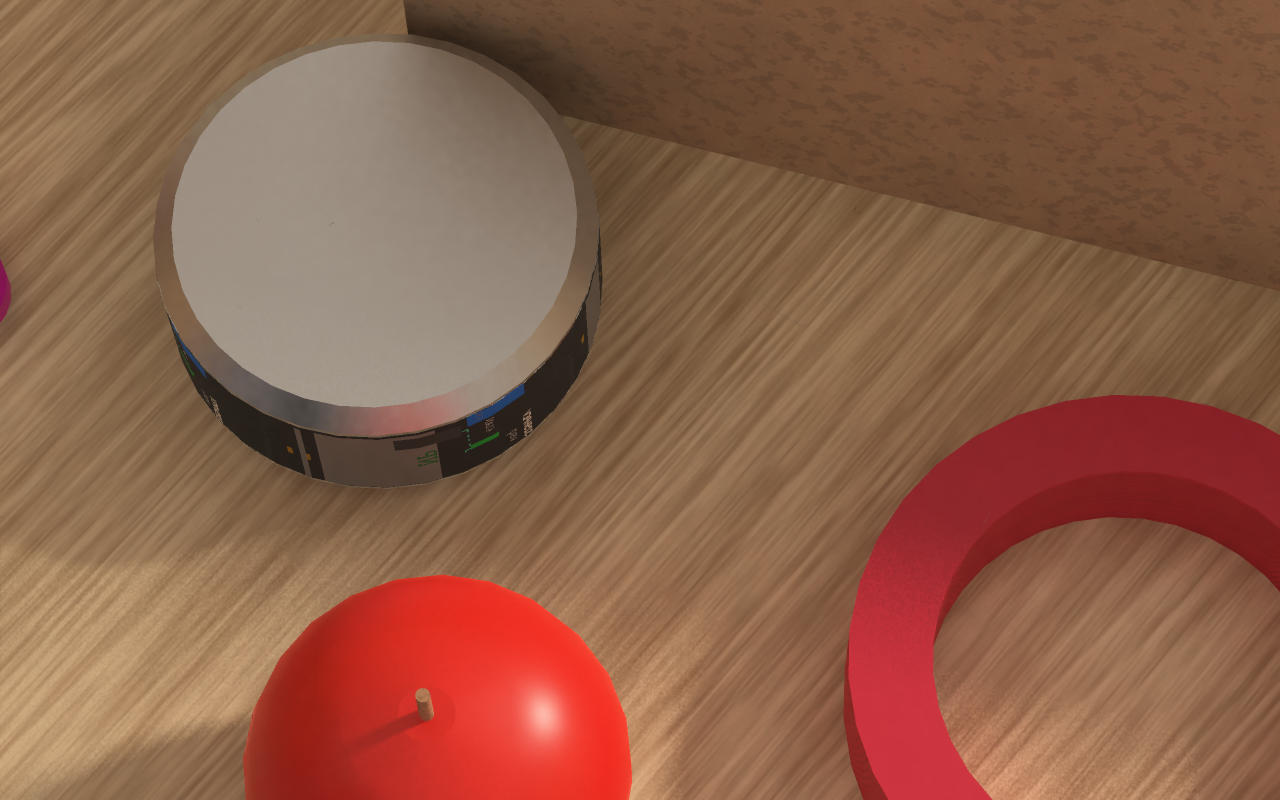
The segment joining the can at <380, 259> and pixel <481, 667> has a length of 97 millimeters.
Pixel <1021, 784> and pixel <905, 539> sit about 52 millimeters from each other.
The straight-line distance between pixel <619, 677> and pixel <742, 13> is 127 millimeters.
The range from the camera to the can at <380, 259> is 691 millimeters.
By my estimate, pixel <619, 677> is 695 millimeters from the camera.
